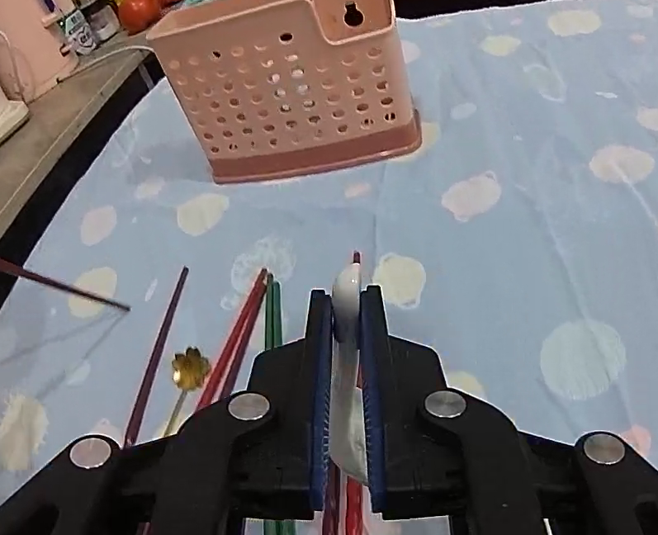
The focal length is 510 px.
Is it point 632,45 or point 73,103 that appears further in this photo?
point 73,103

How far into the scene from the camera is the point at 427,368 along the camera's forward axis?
3.55 inches

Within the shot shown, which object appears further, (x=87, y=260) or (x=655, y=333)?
(x=87, y=260)

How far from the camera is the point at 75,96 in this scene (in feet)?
2.062

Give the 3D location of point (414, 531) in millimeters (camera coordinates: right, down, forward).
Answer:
(37, 124, 214)

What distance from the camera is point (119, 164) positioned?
1.698 feet

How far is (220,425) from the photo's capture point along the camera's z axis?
0.076 metres

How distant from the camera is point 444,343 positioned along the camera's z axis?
0.898 feet

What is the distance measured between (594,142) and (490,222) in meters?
0.109

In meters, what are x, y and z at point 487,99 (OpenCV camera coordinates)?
(0.134, -0.139, 0.400)

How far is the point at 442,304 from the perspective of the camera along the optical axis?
11.36 inches

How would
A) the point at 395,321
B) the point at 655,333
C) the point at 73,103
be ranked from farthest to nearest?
the point at 73,103 > the point at 395,321 > the point at 655,333

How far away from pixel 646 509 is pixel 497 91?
41.0 centimetres

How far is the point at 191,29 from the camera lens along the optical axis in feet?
1.060

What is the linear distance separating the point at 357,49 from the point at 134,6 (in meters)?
0.703

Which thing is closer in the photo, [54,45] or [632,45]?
[632,45]

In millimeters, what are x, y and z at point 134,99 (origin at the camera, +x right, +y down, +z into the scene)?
(-304, -250, 721)

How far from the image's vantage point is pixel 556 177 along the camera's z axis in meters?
0.320

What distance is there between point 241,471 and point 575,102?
39.6cm

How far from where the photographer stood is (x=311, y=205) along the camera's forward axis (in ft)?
1.236

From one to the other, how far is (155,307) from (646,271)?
32.6 cm

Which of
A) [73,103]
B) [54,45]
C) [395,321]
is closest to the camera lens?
[395,321]

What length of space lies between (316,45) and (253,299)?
0.178 m
